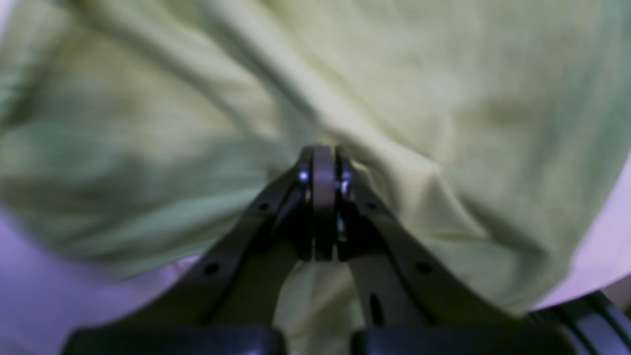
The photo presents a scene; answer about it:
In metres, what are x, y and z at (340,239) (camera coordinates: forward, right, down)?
(0.101, 0.007, 0.022)

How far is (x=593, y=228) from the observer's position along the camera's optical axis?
0.164 m

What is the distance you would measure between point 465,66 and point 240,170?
138 millimetres

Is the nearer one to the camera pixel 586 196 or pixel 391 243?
pixel 391 243

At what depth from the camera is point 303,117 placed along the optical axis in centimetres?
15.3

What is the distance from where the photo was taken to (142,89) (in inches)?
5.84

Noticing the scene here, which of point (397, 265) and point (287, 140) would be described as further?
point (287, 140)

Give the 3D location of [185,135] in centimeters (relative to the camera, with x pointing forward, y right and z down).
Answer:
(15.2, -7.7, -2.5)

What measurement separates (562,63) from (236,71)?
173 mm

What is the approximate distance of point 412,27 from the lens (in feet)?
0.443

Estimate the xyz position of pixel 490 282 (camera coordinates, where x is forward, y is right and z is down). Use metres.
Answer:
(0.180, 0.115, 0.069)

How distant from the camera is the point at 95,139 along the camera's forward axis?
0.492ft

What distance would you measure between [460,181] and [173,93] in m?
0.172

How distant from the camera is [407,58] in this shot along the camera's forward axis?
0.142 metres

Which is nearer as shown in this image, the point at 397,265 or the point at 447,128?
the point at 397,265

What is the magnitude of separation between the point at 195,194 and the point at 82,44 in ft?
0.318

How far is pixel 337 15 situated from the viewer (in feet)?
0.451

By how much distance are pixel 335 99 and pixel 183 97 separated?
0.086 m

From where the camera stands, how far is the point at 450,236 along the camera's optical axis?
173 mm

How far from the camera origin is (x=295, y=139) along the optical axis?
0.158 meters
